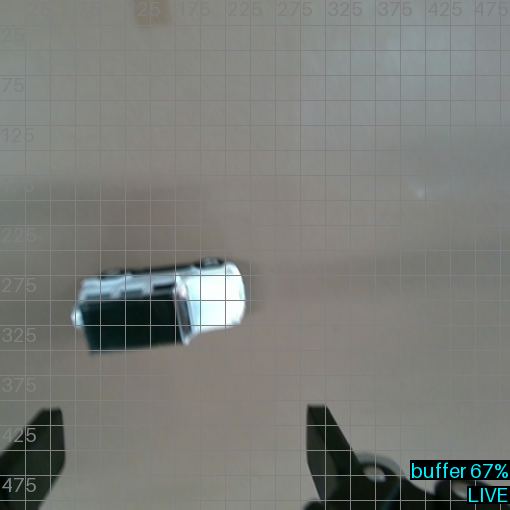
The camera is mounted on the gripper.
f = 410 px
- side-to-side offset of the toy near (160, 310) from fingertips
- 26mm to the left
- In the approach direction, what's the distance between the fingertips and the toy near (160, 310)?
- 119mm
